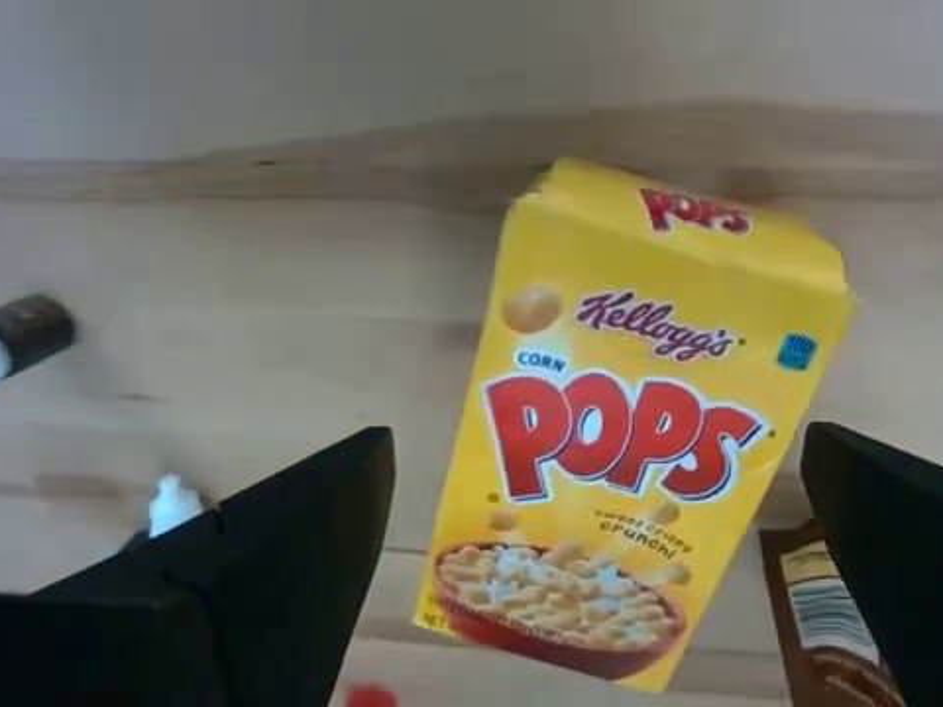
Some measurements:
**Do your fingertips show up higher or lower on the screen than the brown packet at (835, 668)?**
higher

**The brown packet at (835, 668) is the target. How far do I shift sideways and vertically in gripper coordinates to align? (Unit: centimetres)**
5.6 cm to the right, then 6.8 cm down

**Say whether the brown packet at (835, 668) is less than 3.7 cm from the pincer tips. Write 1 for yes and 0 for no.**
0

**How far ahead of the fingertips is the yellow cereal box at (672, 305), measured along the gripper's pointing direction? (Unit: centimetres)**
3.1 cm

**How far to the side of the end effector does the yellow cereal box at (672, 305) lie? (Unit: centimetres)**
1.4 cm to the right

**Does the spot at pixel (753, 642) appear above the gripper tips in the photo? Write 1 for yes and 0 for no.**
0

